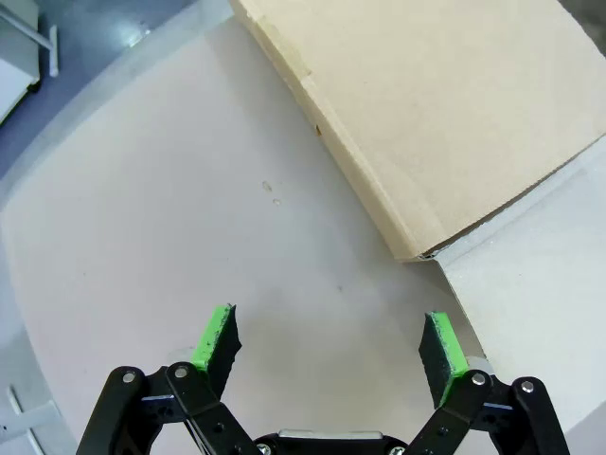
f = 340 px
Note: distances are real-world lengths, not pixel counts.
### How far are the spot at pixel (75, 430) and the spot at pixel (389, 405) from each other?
32.3 centimeters

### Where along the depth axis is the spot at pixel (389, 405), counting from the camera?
22.4 centimeters

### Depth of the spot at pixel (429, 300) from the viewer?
22.7 centimeters

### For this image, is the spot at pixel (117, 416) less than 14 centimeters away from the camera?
yes

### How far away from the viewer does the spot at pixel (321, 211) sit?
24.6 centimeters

